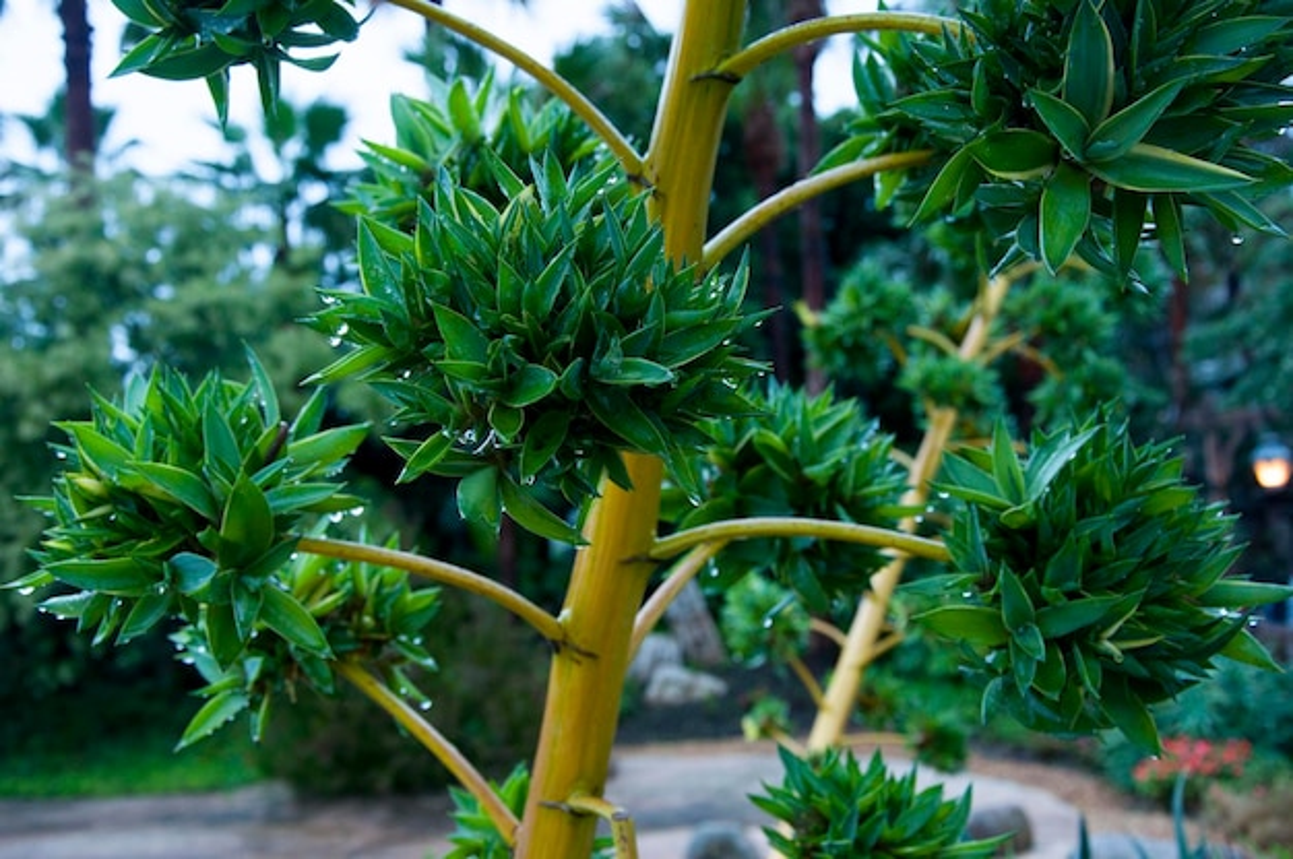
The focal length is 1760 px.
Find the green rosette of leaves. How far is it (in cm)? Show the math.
Position in the image: (538, 339)
Endpoints: (327, 298), (744, 380)
Span in pixels = √((744 − 327)² + (380 − 298)²) = 425 px
Actual span ≈ 31.4 cm
Depth = focal length × actual span ÷ span in pixels = 1760 × 31.4 ÷ 425 = 130.0 cm
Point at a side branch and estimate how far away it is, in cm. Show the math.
Position in the image: (798, 531)
Endpoints: (657, 539), (947, 550)
Span in pixels = √((947 − 657)² + (550 − 539)²) = 290 px
Actual span ≈ 25.4 cm
Depth = focal length × actual span ÷ span in pixels = 1760 × 25.4 ÷ 290 = 154.2 cm
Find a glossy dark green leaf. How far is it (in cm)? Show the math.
Position in the image: (1165, 172)
Endpoints: (1087, 166), (1250, 180)
Span in pixels = √((1250 − 1087)² + (180 − 166)²) = 164 px
Actual span ≈ 12.3 cm
Depth = focal length × actual span ÷ span in pixels = 1760 × 12.3 ÷ 164 = 132.0 cm
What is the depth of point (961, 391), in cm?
374.5
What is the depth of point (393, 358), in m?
1.33
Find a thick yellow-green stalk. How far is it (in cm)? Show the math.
Position in the image: (895, 568)
Endpoints: (821, 750), (1002, 275)
Span in pixels = √((1002 − 821)² + (750 − 275)²) = 508 px
Actual span ≈ 87.6 cm
Depth = focal length × actual span ÷ span in pixels = 1760 × 87.6 ÷ 508 = 303.5 cm
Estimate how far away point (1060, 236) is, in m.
1.34
